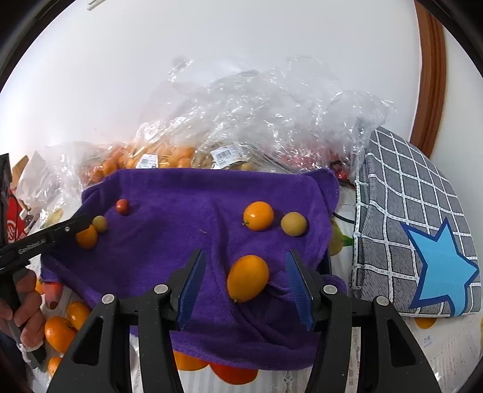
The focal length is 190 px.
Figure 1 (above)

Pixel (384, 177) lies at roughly 7.9 inches from the camera.
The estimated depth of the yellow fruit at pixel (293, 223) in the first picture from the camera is 7.4 inches.
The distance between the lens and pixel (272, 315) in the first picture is 5.0 inches.
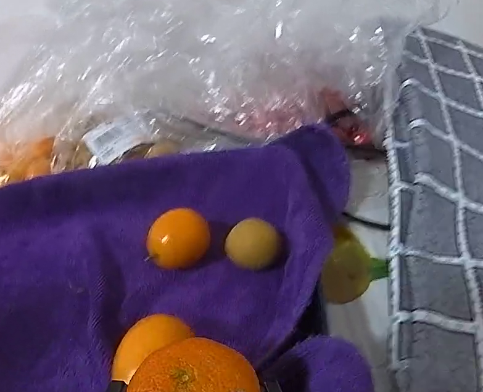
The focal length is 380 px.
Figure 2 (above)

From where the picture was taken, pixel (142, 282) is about 7.5 inches away.
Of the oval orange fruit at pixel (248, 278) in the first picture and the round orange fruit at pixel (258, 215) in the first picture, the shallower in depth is the oval orange fruit.
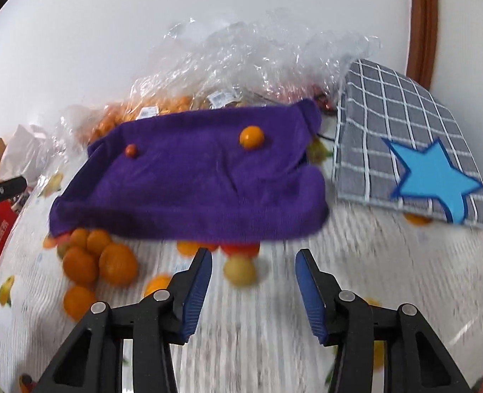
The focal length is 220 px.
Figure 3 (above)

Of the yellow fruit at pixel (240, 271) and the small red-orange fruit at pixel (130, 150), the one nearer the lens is the yellow fruit.
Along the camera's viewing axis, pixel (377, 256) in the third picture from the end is 5.7 inches out.
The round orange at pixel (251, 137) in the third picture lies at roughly 10.9 inches from the camera.
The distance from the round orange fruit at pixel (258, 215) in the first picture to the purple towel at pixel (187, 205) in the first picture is 4.1 inches.
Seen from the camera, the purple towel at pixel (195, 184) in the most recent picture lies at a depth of 10.1 inches.
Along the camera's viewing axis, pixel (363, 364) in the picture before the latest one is 4.4 inches out.
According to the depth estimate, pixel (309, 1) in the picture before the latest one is 8.7 inches from the camera.
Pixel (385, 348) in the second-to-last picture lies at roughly 5.9 inches from the camera.
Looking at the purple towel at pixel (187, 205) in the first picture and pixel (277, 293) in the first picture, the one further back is the purple towel at pixel (187, 205) in the first picture.
